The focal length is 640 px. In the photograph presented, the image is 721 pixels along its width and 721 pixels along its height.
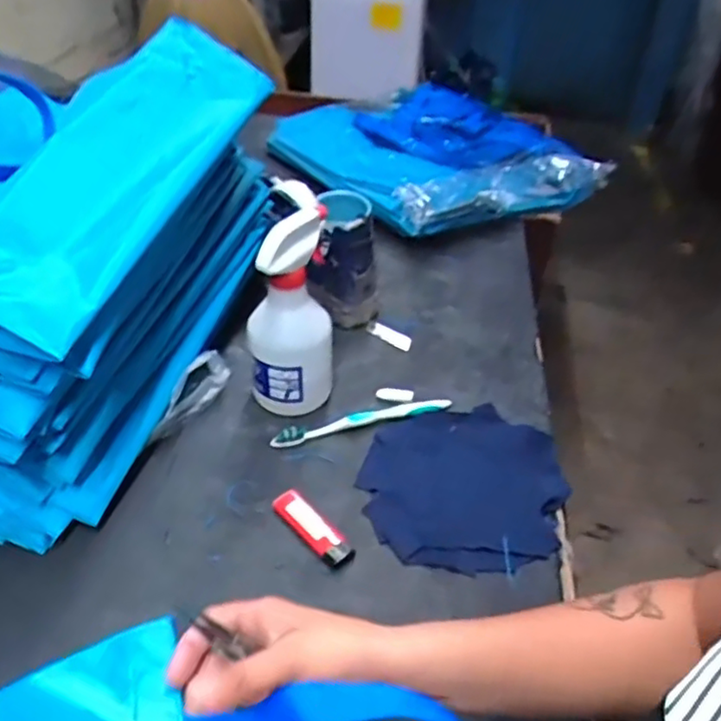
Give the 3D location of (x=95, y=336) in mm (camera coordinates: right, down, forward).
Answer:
(-184, -17, 447)

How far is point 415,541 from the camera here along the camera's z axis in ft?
1.713

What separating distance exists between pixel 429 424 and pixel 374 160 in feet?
1.590

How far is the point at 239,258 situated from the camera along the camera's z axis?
0.721m

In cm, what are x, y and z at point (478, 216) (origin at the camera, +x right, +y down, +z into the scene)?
(16.5, -20.2, 90.3)

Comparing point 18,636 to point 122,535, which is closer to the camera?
point 18,636

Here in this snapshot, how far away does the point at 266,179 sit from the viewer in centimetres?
76.2

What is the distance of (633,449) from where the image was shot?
163.1 cm

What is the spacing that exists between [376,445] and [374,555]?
0.108m

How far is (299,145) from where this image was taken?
3.359 ft

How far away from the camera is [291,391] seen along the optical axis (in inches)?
23.89

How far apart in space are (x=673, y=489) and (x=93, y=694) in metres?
1.539

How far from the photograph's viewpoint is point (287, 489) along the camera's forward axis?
0.557 m

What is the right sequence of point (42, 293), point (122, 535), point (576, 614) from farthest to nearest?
point (122, 535)
point (42, 293)
point (576, 614)

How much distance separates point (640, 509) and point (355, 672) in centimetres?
139.5

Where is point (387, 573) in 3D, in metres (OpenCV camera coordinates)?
(0.021, 0.168, 0.506)

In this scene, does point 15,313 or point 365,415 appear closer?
point 15,313

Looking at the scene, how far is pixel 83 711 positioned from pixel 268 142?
895mm

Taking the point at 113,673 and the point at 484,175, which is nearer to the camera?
the point at 113,673

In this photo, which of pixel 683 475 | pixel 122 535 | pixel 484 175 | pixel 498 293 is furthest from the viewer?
pixel 683 475

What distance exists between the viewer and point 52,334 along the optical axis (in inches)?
16.09

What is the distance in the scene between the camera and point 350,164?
36.88 inches

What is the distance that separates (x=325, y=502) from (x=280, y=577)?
78mm
